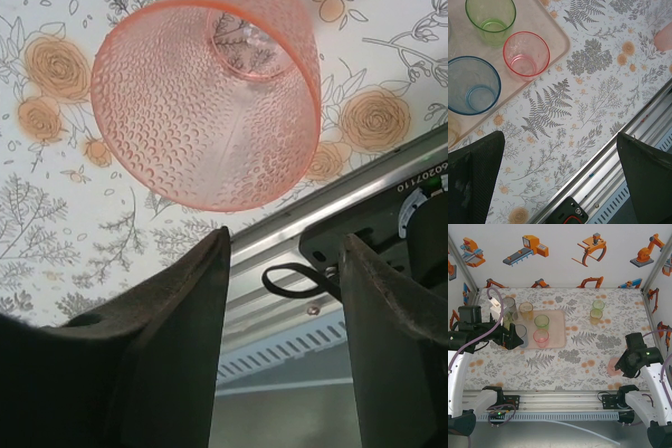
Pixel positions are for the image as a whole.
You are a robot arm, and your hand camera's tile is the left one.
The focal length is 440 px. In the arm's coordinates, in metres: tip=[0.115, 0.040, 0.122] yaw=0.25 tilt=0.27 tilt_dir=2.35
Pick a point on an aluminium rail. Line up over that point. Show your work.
Aluminium rail: at (438, 145)
Going straight down, the gripper lands at: (316, 96)
Offset right in the image ~ 0.070 m
Offset up in the image ~ -0.026 m
Image right, in the arm's axes = (cos(yaw), sin(yaw)) = (cos(0.25), sin(0.25)) = (0.969, 0.247)
Image up, in the arm's axes = (-sin(yaw), cos(yaw)) = (-0.247, 0.969)
Move = offset right * image right + offset up * image up = 0.070 * (0.969, 0.247) + (-0.026) * (-0.247, 0.969) = (0.074, -0.008) m
Goal = tip + move = (0.115, 0.040) + (0.074, -0.008) = (0.189, 0.032) m
Length of the move = sqrt(0.074**2 + (-0.008)**2) = 0.074 m
Lined up before the move (within 0.02 m)? 0.074 >= 0.02, so no
